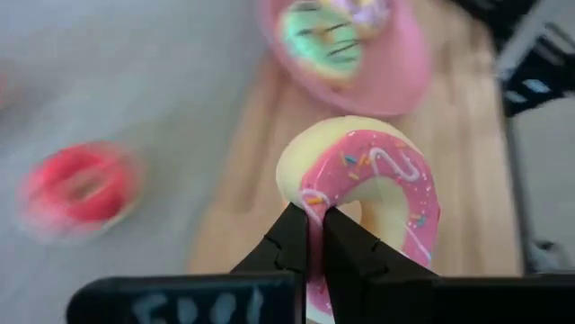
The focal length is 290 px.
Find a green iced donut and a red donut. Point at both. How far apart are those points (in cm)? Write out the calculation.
Green iced donut: at (318, 34), depth ≈ 26.2 cm
Red donut: at (81, 187), depth ≈ 16.7 cm
Difference across the image ≈ 19.7 cm
Depth difference = 26.2 - 16.7 = 9.5 cm
Total distance = √(difference across the image² + depth difference²) = √(19.7² + 9.5²) = 21.9 cm
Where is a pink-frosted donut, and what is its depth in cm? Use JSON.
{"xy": [350, 161], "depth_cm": 10.9}
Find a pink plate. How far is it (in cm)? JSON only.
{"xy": [384, 94], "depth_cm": 31.0}
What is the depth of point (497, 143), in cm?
41.9
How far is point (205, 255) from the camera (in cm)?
21.3
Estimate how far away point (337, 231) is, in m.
0.081
